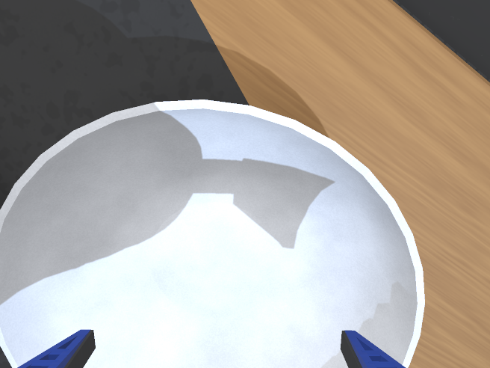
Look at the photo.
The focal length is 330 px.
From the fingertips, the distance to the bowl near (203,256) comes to 58mm.
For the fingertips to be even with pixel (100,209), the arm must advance 41mm.
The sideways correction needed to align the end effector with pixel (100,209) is 62mm to the left.
